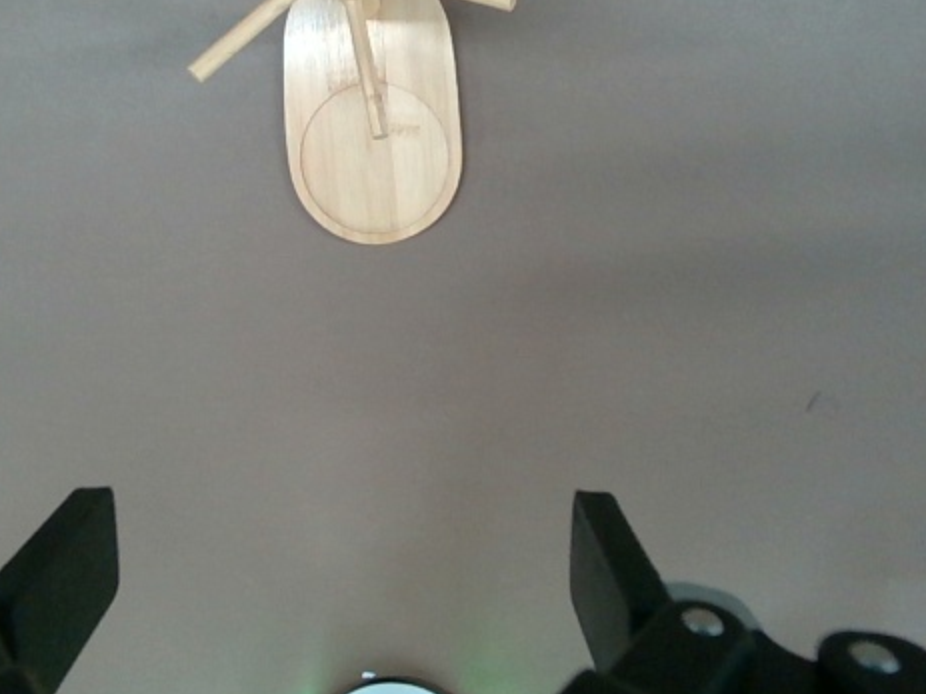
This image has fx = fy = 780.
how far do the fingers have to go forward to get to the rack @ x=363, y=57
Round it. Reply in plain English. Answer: The forward distance from the fingertips along the tool axis to the rack @ x=363, y=57 is 29 cm.
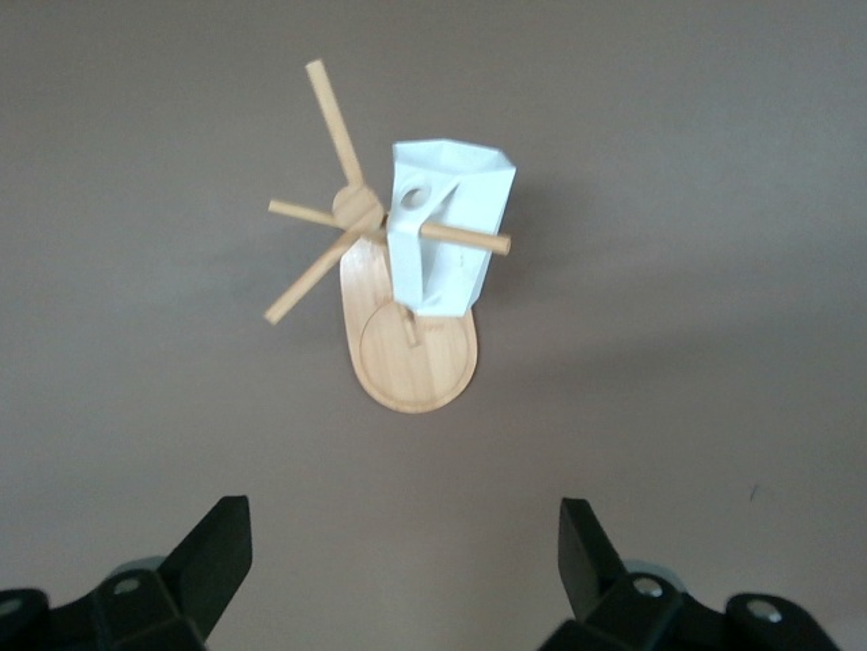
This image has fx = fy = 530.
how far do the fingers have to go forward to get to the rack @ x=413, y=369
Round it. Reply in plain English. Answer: The forward distance from the fingertips along the tool axis to the rack @ x=413, y=369 is 41 cm.
